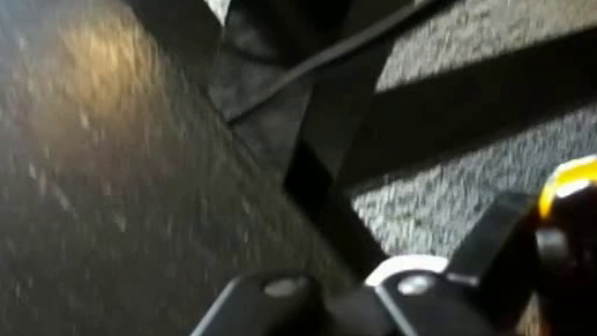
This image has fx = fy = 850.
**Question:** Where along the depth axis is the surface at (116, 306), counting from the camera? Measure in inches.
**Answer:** 9.9

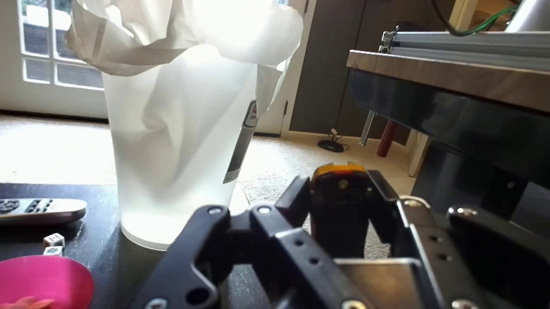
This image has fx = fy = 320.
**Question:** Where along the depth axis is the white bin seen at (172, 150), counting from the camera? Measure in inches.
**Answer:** 15.6

